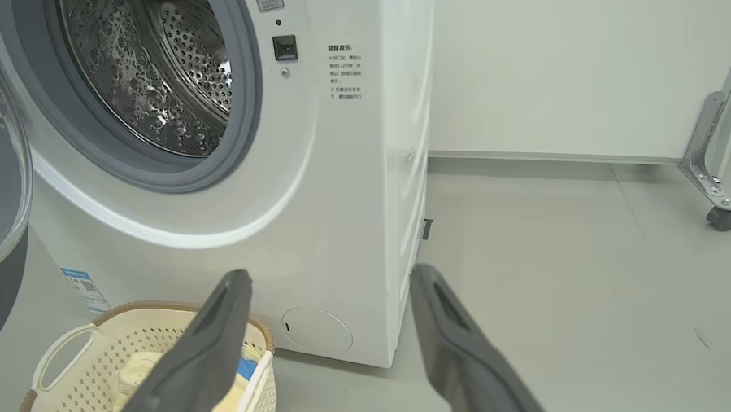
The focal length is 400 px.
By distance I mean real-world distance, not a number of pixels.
The distance of point 183,352 from point 58,142 is about 22.4 in.
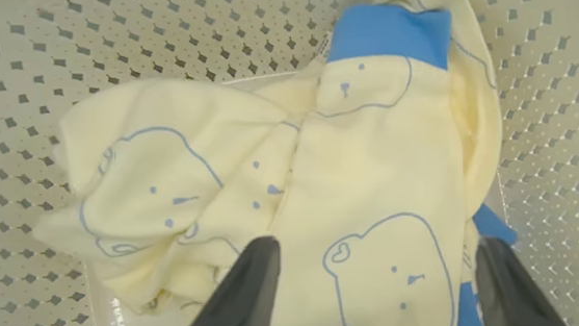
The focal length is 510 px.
The distance of point 105,111 from point 141,73 is about 1.4 in.
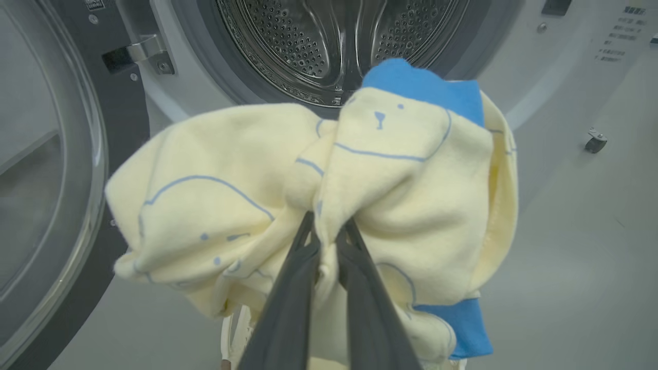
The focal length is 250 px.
The distance of point 297,177 from point 163,108 is about 11.3 in.
